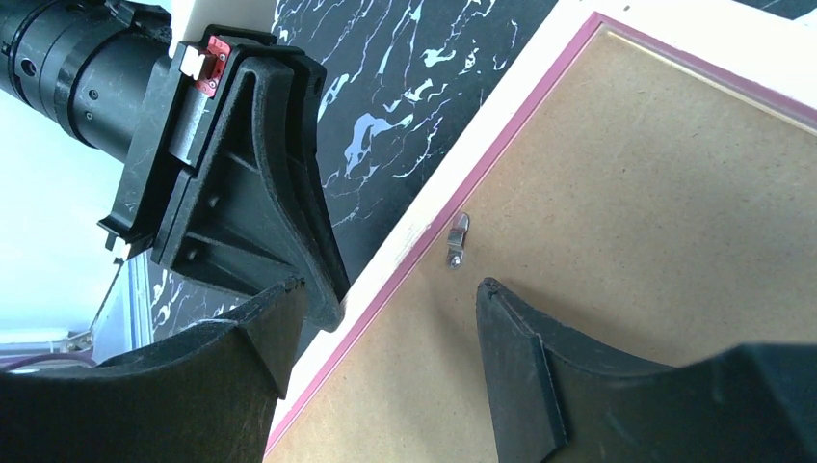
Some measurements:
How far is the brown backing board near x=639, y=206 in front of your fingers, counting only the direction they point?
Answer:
7 millimeters
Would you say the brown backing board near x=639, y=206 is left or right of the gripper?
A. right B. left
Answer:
A. right
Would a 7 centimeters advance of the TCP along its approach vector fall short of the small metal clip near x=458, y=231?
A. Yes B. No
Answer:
B. No
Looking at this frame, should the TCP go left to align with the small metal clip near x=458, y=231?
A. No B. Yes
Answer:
A. No
